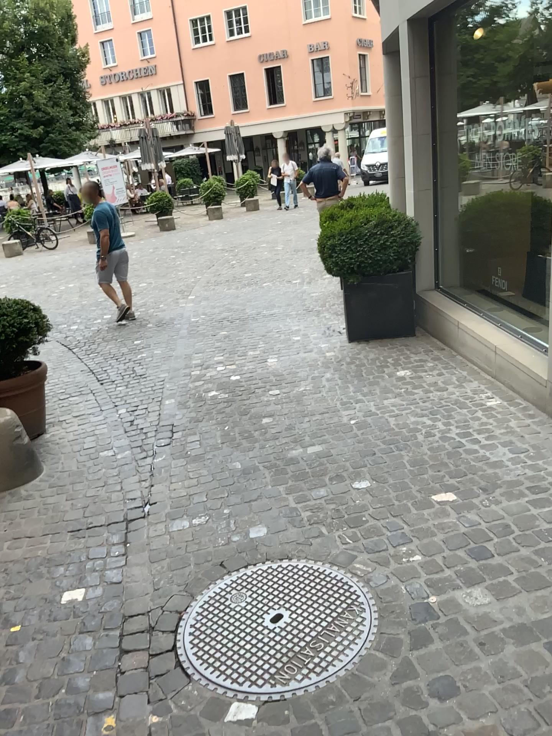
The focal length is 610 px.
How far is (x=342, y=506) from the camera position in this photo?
2.93 meters

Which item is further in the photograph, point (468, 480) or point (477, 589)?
point (468, 480)

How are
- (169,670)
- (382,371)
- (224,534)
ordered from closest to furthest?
(169,670) → (224,534) → (382,371)

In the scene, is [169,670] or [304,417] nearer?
[169,670]

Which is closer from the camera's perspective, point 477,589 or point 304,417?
point 477,589

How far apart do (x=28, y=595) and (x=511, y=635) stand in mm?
1878

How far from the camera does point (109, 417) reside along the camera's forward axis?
4559 mm

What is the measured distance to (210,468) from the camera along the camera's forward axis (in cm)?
354

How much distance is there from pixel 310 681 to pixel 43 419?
127 inches

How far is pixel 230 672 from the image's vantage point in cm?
202

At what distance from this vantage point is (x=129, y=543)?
2.88 metres

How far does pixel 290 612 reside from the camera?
227 cm

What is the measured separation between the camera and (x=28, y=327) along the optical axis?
4.03 meters

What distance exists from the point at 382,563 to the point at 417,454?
960mm

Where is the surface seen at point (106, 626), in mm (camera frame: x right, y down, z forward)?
(-639, 1014, 2322)

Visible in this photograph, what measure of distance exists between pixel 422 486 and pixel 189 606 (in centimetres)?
126

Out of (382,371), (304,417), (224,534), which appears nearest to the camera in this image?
(224,534)

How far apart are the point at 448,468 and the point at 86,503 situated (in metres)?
1.92

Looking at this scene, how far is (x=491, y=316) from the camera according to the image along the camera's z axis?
4.61 m

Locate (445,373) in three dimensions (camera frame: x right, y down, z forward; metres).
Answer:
(1.25, 0.10, 4.48)

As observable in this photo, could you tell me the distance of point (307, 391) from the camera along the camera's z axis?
14.8 ft

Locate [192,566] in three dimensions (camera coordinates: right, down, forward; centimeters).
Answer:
(-35, 89, 263)

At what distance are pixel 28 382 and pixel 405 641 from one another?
283 cm
